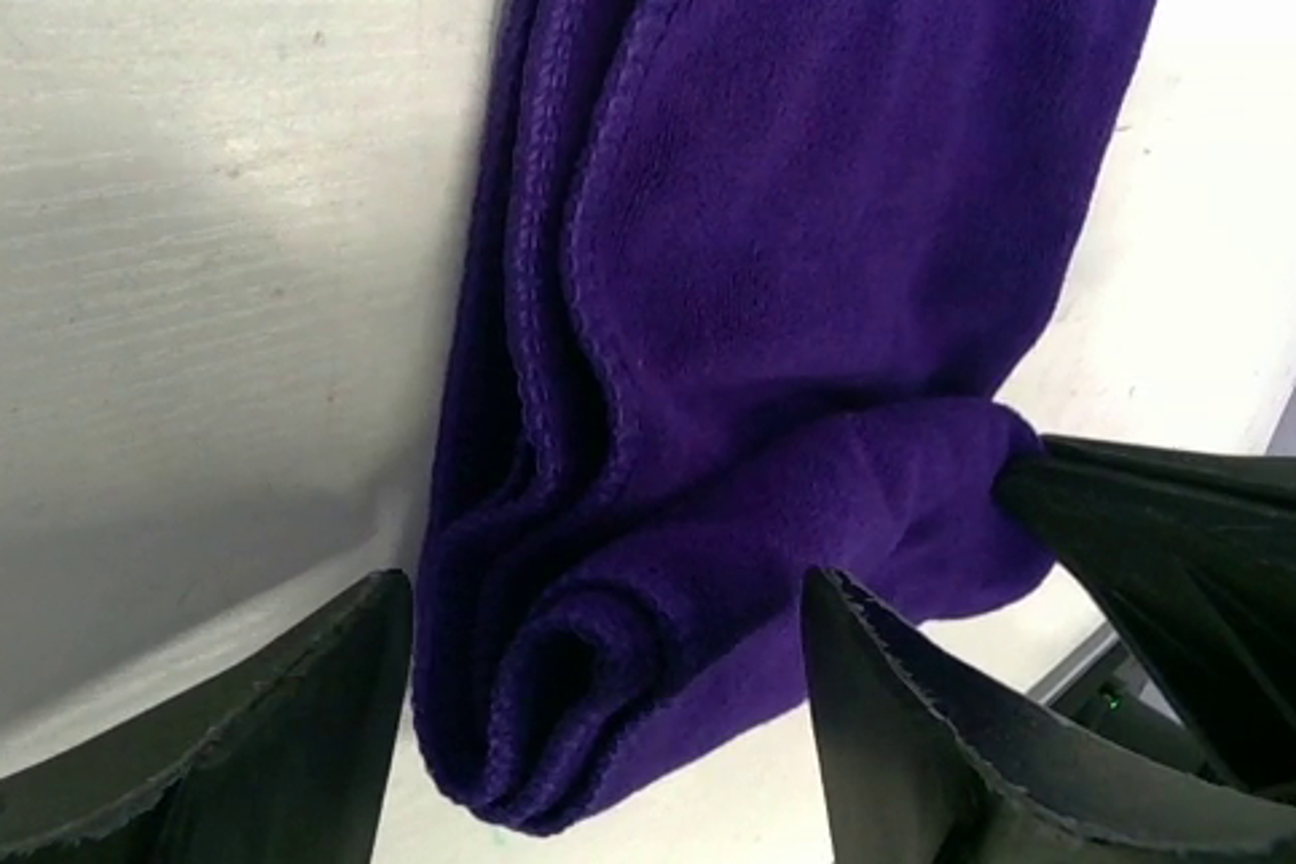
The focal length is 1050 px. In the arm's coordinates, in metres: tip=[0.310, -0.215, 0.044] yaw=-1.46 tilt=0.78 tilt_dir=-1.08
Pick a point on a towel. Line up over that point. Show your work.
Towel: pixel (811, 156)
Going straight down, the gripper lands at: (523, 512)
Offset right in the image ~ 0.064 m
Offset up in the image ~ 0.041 m
Image right, in the arm's axes = (cos(yaw), sin(yaw)) = (cos(-1.46), sin(-1.46)) = (0.111, -0.994)
Image up, in the arm's axes = (-sin(yaw), cos(yaw)) = (0.994, 0.111)
Move = offset right * image right + offset up * image up = 0.064 * (0.111, -0.994) + 0.041 * (0.994, 0.111) = (0.048, -0.059) m
Goal = tip + move = (0.310, -0.215) + (0.048, -0.059) = (0.358, -0.274) m
Distance to move = sqrt(0.048**2 + (-0.059)**2) = 0.076 m
Already lined up (within 0.02 m)? 0.076 >= 0.02, so no
